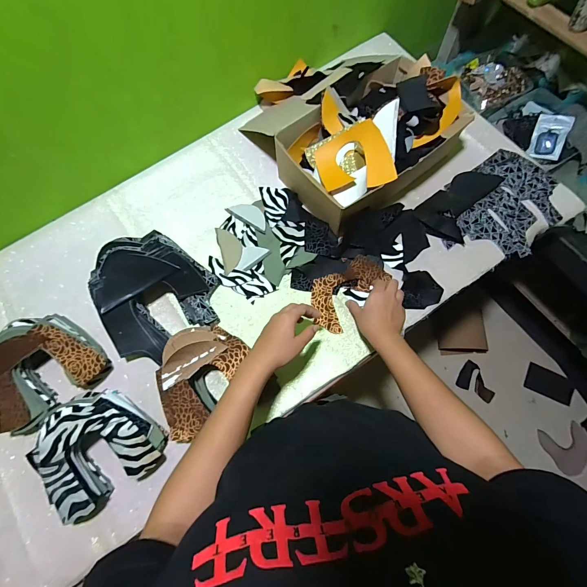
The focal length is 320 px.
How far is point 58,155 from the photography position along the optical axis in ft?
1.885

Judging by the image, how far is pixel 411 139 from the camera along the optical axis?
0.573 metres

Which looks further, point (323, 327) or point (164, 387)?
point (323, 327)

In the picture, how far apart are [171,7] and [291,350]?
607 millimetres

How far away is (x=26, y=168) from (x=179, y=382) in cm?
46.5

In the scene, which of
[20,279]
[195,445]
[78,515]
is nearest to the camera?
[195,445]

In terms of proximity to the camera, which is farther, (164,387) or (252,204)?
(252,204)

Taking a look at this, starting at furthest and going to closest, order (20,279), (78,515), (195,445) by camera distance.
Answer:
(20,279), (78,515), (195,445)

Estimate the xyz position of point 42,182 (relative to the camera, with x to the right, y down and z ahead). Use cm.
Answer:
(-47.1, -20.8, 59.0)

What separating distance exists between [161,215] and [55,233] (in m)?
0.217

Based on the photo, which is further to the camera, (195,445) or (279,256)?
(279,256)

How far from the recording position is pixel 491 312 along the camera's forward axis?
1.252 metres

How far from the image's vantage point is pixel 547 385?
4.032 feet

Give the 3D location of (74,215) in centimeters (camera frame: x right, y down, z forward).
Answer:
(-45.6, -16.3, 65.6)

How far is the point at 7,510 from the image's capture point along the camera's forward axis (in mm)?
495

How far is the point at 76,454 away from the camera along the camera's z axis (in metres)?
0.485

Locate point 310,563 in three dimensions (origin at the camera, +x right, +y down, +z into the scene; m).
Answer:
(0.009, 0.141, 0.165)

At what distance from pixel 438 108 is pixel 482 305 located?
932 millimetres

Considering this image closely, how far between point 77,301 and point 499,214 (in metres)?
0.851

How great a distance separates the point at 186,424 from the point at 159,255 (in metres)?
0.283

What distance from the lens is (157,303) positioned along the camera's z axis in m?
0.609

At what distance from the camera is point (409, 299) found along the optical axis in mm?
581

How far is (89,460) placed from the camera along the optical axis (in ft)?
1.674
